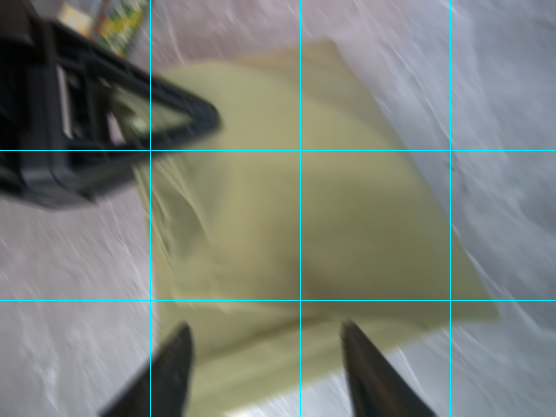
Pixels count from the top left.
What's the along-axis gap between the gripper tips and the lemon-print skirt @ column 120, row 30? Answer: about 0.283 m
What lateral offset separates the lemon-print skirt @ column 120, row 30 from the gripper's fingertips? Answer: left: 0.176 m
